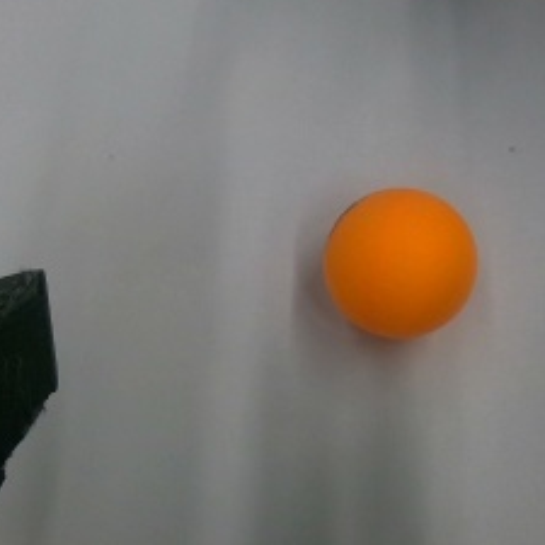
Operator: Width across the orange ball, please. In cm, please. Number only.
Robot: 3.8
